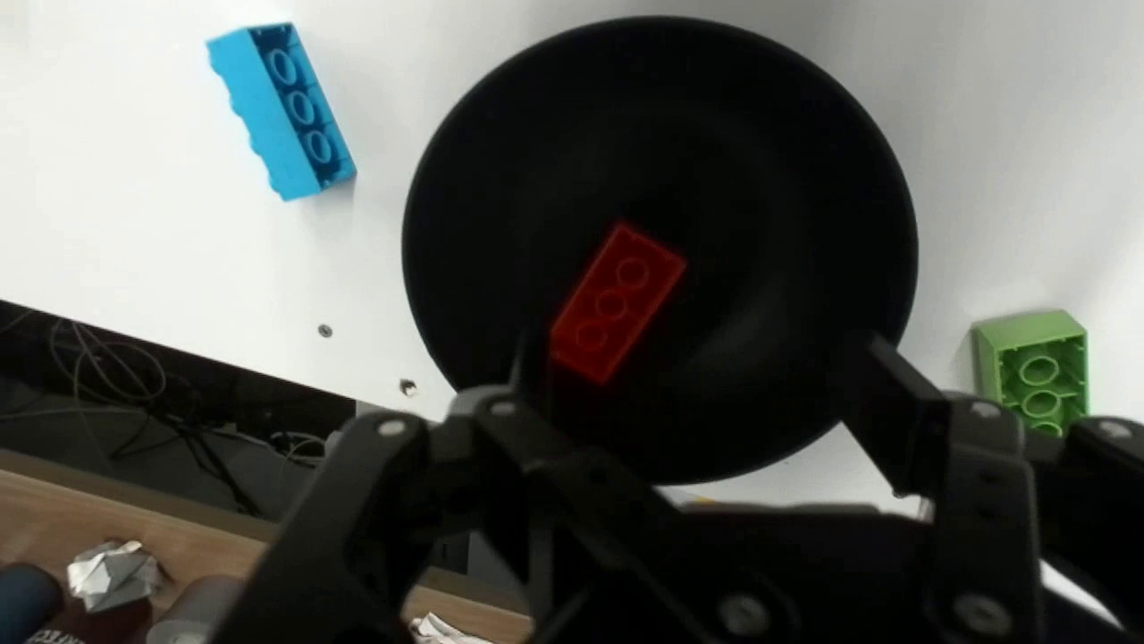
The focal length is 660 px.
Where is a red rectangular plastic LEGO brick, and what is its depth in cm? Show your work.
Pixel: (617, 305)
Endpoints: (573, 371), (654, 239)
Apparent size = √((654 − 573)² + (371 − 239)²) = 155 px
Actual size ≈ 6.4 cm
Distance = focal length × actual size / apparent size = 660 × 6.4 / 155 = 27.3 cm
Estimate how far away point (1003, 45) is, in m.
0.240
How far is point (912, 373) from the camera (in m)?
0.137
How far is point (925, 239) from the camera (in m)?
0.276
